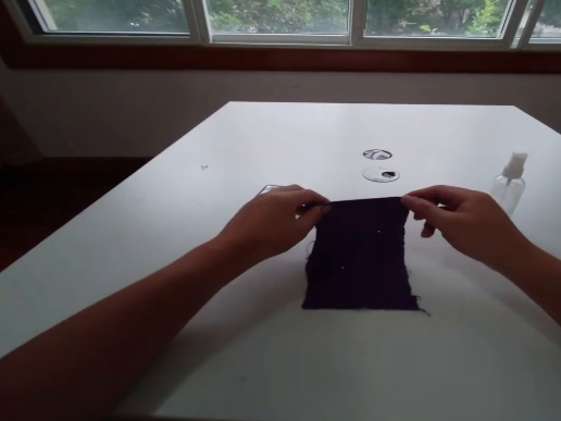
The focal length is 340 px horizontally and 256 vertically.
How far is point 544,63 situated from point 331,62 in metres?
1.08

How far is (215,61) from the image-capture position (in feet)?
5.48

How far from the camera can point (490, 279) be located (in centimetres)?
36.8

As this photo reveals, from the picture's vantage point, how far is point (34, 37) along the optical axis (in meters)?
1.62

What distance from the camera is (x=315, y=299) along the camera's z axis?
0.38 metres

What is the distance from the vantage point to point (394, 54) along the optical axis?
55.53 inches

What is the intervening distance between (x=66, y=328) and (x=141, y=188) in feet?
1.23

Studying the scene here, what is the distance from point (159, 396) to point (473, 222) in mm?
329

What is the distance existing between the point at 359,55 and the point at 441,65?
441 mm

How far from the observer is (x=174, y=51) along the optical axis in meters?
1.59

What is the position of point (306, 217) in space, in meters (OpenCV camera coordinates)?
(0.032, 0.009, 0.384)

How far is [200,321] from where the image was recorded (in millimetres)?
374

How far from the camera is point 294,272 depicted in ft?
1.35

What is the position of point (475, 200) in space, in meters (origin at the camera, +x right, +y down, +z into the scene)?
(0.195, -0.012, 0.314)

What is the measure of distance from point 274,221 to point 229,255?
2.32 inches

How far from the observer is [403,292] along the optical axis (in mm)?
370

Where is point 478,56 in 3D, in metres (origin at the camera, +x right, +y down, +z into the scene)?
(0.918, -0.943, 1.340)
